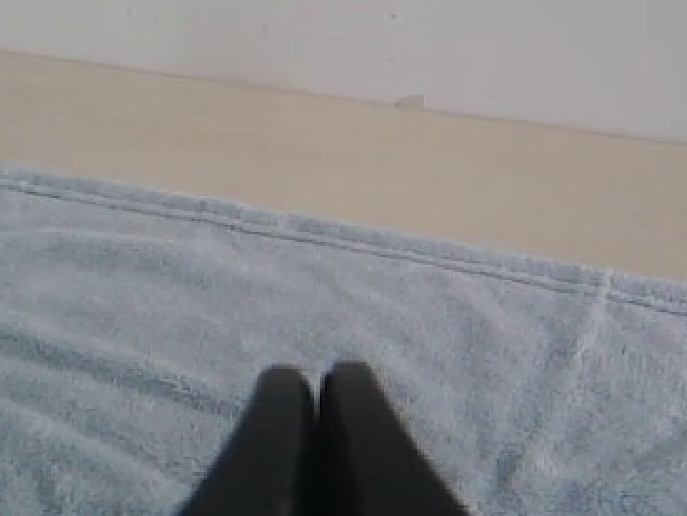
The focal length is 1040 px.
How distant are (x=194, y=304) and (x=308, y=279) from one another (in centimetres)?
5.8

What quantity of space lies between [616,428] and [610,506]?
44 mm

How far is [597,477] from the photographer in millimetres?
398

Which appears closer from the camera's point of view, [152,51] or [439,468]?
[439,468]

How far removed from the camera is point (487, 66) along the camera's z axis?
0.681m

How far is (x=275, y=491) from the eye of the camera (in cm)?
9.0

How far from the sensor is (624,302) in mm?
500

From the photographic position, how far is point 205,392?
44.7 cm

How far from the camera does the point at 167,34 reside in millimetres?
757

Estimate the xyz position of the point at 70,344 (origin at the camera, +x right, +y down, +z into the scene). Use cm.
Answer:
(-12.4, 3.9, 47.7)

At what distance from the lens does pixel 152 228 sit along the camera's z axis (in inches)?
22.39

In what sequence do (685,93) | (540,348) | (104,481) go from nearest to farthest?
(104,481)
(540,348)
(685,93)

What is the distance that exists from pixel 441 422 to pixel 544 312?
0.309ft

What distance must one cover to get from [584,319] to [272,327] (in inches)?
5.69

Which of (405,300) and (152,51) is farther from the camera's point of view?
(152,51)

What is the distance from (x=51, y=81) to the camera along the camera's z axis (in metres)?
0.765

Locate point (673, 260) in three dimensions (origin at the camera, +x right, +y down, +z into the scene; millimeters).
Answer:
(168, 1, 536)

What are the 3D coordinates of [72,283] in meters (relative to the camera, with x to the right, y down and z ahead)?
(-0.136, 0.013, 0.524)

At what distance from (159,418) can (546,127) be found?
14.22 inches

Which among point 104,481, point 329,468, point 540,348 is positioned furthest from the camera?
point 540,348

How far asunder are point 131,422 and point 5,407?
0.056 meters

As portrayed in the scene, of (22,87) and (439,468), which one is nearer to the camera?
(439,468)

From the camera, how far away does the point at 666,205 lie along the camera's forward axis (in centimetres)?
58.8
